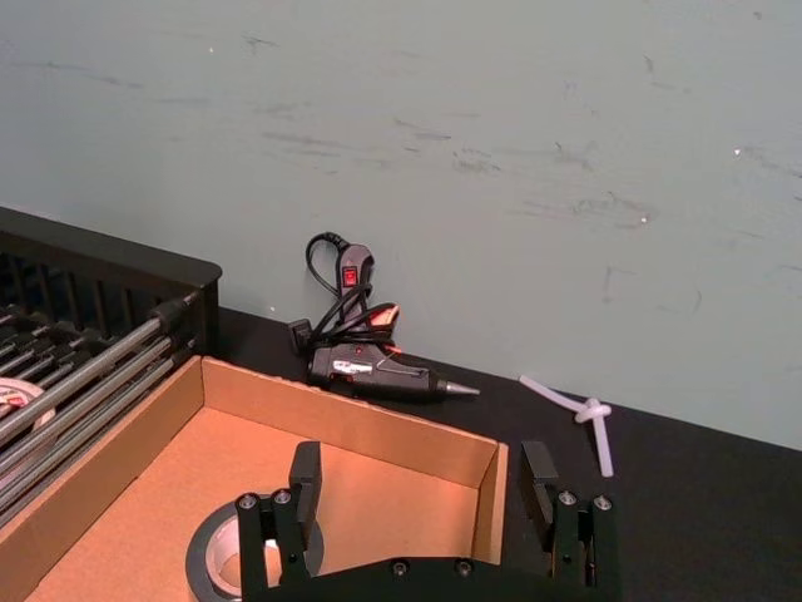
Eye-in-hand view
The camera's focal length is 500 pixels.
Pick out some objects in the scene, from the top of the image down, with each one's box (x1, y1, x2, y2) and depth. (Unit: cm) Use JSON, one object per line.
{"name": "black dish rack", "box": [0, 207, 222, 354], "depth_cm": 33.2}
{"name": "black glue gun", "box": [289, 232, 480, 401], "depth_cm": 35.4}
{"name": "metal rod", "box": [15, 355, 56, 380], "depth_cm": 31.6}
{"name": "cardboard box", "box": [0, 357, 508, 602], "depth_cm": 24.9}
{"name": "metal rod", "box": [35, 361, 75, 390], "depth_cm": 32.4}
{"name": "gray tape roll", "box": [185, 502, 325, 602], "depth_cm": 21.9}

